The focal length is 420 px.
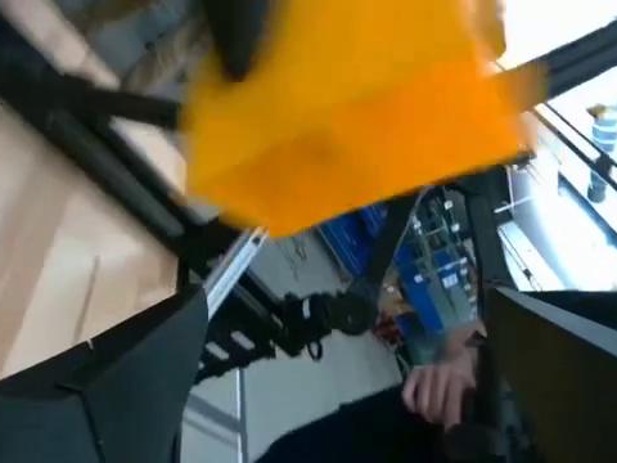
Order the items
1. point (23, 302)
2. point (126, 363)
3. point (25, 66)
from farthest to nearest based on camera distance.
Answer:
1. point (25, 66)
2. point (23, 302)
3. point (126, 363)

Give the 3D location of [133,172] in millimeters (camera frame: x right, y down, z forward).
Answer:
(-183, -61, 437)

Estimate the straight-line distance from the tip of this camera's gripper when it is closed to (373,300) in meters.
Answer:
0.50

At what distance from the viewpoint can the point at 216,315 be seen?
1.795 ft

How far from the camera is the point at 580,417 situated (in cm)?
7.3

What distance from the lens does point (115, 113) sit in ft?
1.15

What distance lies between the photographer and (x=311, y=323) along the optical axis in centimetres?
63.2

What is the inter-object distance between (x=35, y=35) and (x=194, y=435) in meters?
1.67

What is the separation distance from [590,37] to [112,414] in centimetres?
49.1

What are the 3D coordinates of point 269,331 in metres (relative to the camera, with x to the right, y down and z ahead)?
(-0.056, 0.142, 0.595)

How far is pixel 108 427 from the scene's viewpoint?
6.4 centimetres

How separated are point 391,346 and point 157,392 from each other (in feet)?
22.52

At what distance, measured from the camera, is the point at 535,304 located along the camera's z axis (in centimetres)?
9.1

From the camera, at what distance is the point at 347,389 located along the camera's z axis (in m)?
3.98

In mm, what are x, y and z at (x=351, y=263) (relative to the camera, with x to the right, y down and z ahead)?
(594, 435, 5751)

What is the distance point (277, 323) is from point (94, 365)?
1.871ft

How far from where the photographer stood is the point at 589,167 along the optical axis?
3.90 m

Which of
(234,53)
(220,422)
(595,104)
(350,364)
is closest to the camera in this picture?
(234,53)

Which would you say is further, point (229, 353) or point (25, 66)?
point (229, 353)

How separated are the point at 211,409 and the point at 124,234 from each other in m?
1.72

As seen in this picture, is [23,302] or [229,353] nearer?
[23,302]

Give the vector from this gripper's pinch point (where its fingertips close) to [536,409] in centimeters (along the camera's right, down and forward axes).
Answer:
(3.6, 1.7, -2.4)

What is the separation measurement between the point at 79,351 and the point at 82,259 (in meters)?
0.30

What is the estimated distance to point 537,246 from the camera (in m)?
4.82

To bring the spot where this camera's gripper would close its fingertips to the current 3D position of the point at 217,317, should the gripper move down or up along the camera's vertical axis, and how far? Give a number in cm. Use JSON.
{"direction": "down", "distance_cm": 9.2}

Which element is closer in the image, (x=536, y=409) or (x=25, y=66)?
(x=536, y=409)

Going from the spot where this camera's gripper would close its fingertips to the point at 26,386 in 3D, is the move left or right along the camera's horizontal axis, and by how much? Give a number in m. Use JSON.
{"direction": "left", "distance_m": 0.051}
